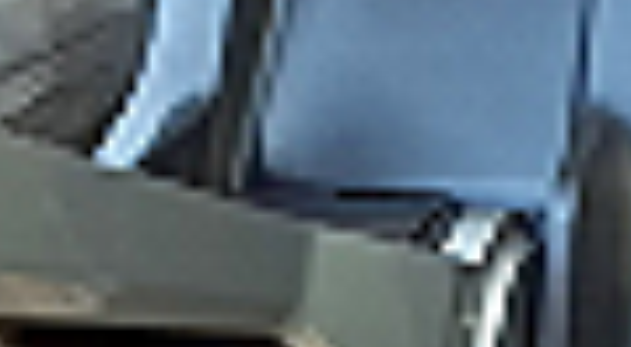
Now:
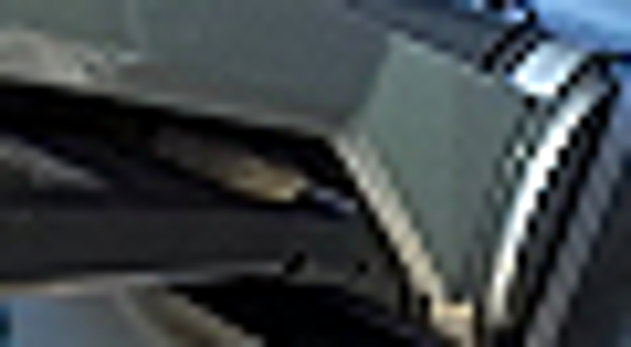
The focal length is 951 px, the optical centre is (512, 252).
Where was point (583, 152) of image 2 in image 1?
[527, 304]
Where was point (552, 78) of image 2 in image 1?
[478, 242]
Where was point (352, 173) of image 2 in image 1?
out of view
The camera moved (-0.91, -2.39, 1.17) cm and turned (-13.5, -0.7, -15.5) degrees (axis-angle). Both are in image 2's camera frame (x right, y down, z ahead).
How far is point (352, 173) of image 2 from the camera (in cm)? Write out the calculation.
Same point in image 1: out of view, so can't triangulate
Depth by eye ≈ 27.5 cm
